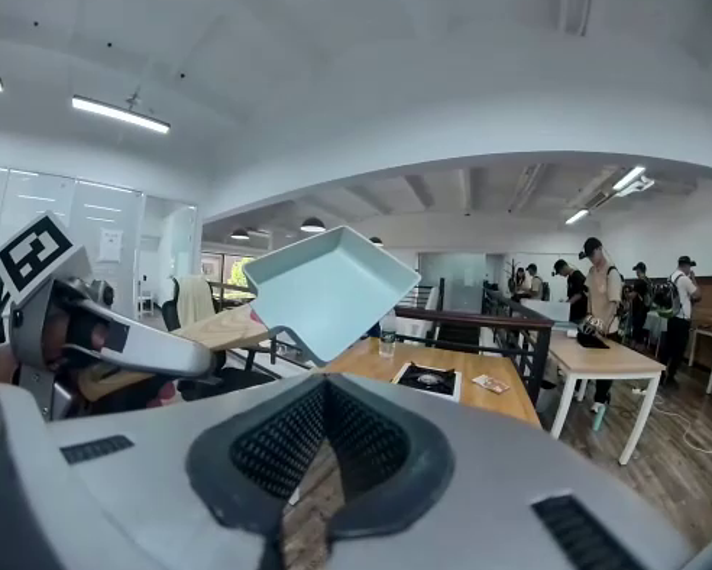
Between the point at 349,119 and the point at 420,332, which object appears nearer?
the point at 349,119

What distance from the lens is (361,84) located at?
1762 millimetres

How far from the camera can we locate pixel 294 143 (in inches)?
85.58

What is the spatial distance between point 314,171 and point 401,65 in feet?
4.704

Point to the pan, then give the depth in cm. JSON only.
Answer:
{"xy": [329, 282], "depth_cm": 31.0}

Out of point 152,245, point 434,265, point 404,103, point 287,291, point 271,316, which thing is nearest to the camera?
point 271,316

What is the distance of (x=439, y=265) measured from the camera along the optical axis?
7252 mm

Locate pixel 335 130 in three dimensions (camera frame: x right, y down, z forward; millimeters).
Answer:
(-188, -1585, 1917)

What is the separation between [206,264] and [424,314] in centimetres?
616.8

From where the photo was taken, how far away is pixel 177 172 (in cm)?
255.5

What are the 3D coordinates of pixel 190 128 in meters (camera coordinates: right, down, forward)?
(-2.659, -2.528, 2.406)

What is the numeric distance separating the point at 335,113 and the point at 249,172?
1.466 metres

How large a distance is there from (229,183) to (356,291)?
11.683ft

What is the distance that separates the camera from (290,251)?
29.6 cm

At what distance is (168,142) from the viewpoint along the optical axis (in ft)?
7.502

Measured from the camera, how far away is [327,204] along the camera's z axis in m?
6.051

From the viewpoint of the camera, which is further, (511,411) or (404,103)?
(404,103)

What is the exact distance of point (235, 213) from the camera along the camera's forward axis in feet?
9.412

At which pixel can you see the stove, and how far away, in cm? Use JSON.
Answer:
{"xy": [429, 379], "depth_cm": 82.8}
